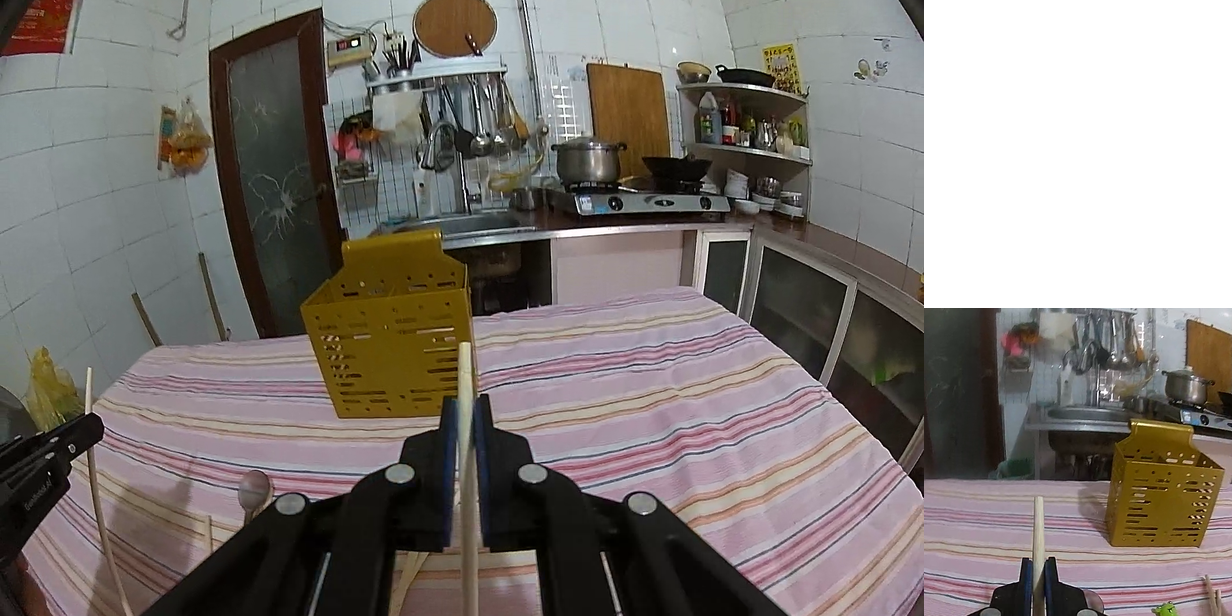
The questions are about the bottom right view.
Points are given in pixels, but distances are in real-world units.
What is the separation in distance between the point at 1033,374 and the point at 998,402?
0.943 feet

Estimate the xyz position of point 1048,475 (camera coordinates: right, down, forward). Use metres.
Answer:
(-0.154, 0.070, 1.320)

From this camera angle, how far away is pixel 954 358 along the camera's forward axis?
141.1 cm

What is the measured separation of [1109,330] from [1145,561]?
1.424m

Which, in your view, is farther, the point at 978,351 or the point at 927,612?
the point at 978,351

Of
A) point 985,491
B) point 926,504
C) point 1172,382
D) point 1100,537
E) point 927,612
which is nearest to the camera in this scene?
point 927,612

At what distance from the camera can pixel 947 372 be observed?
1436mm

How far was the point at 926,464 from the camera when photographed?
5.329 ft

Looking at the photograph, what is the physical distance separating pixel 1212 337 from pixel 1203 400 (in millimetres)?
685

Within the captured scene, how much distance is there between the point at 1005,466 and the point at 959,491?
1.113 m

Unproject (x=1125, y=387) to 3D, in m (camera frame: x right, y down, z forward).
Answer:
(0.302, -0.470, 1.547)

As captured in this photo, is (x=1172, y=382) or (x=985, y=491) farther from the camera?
(x=1172, y=382)

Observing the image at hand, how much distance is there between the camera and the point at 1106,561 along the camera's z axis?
31.7cm

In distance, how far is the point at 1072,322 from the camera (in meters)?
1.327

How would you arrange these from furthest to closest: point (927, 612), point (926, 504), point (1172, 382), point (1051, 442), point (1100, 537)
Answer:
point (1172, 382), point (1051, 442), point (926, 504), point (1100, 537), point (927, 612)

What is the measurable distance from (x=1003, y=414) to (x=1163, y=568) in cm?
146.6

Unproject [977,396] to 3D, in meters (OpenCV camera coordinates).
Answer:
(-0.623, -0.435, 1.523)

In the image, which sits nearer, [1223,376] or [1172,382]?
[1172,382]

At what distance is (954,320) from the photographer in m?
1.318

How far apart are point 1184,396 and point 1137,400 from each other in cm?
34.2

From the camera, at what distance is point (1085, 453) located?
3.953ft

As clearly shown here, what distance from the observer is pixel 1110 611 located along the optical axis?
24.1cm

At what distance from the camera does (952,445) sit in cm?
161.6
